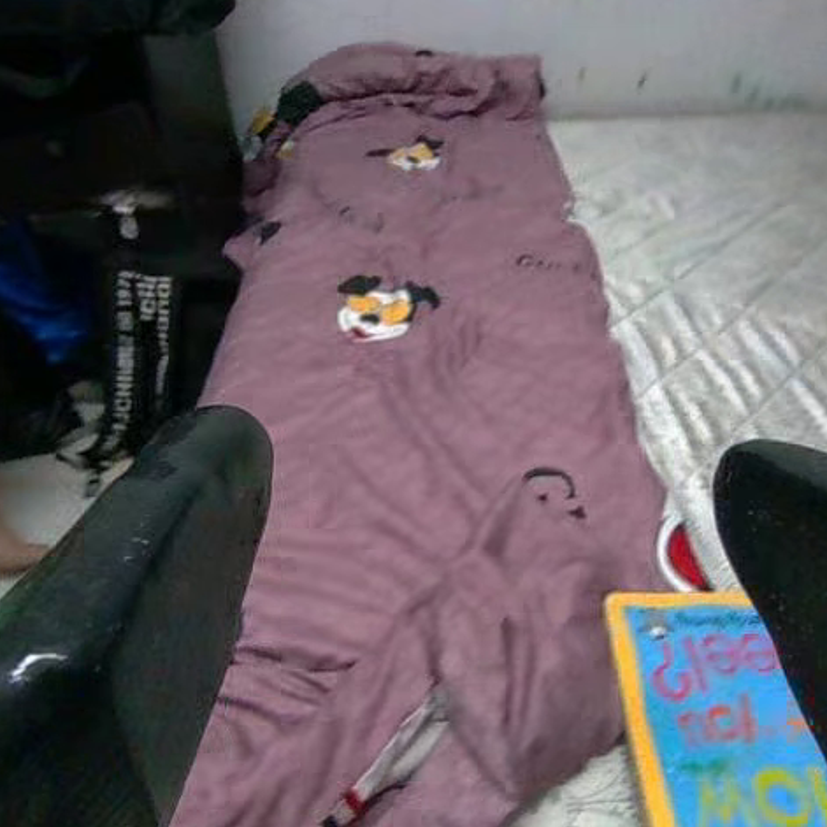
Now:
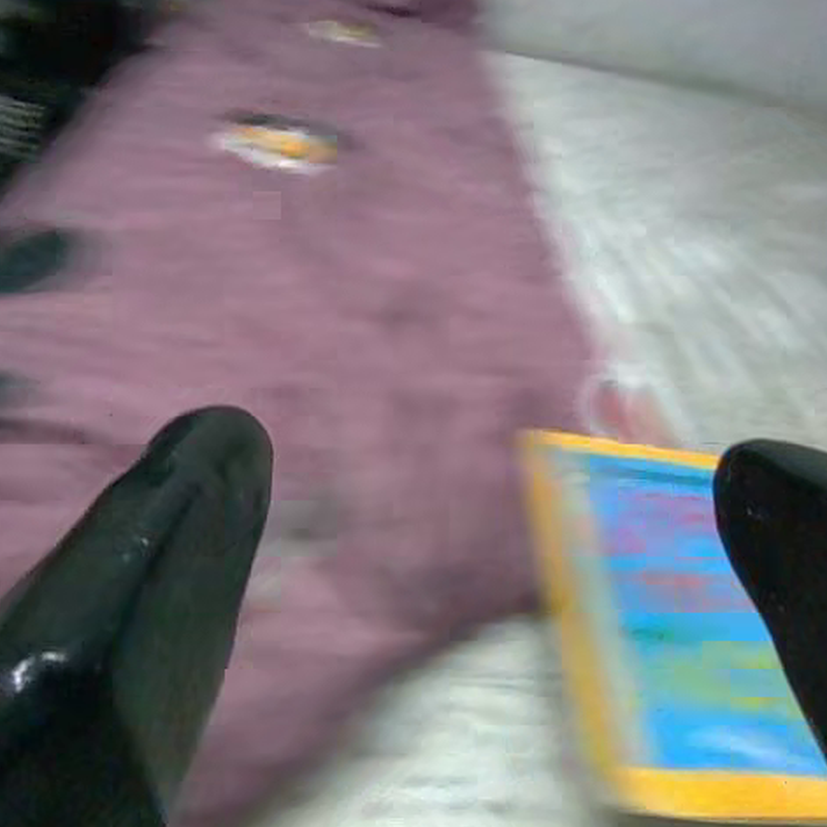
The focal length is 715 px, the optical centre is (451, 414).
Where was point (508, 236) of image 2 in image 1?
[584, 378]
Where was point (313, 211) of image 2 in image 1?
[423, 396]
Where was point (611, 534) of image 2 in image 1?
[679, 683]
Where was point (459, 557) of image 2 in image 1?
[559, 736]
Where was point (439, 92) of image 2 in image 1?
[513, 201]
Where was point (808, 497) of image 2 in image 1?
on the gripper
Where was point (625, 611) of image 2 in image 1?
[691, 752]
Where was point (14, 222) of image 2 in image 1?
hidden
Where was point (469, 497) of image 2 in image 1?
[562, 689]
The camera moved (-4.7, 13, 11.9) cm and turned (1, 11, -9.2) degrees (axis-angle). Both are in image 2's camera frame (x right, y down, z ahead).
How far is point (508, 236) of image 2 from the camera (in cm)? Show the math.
In image 1: (584, 378)
Lens distortion: small
Without the rotation = (584, 378) rotated by (-1, -11, 9.2) degrees = (449, 401)
Parallax in y = 401 - 236 = 165 px
Pixels from centre = 401 - 414 = -13 px
Depth = (focal length * move down - pixels from centre * move ahead) / parallax = (715 * 13 - (-13) * 11.9) / 165 = (9295 - (-154.7)) / 165 = 9449.7 / 165 = 57.3 cm
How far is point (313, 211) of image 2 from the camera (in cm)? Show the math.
In image 1: (423, 396)
Lens distortion: small
Without the rotation = (423, 396) rotated by (-1, -11, 9.2) degrees = (286, 393)
Parallax in y = 393 - 211 = 182 px
Pixels from centre = 393 - 414 = -21 px
Depth = (focal length * move down - pixels from centre * move ahead) / parallax = (715 * 13 - (-21) * 11.9) / 182 = (9295 - (-249.9)) / 182 = 9544.9 / 182 = 52.4 cm
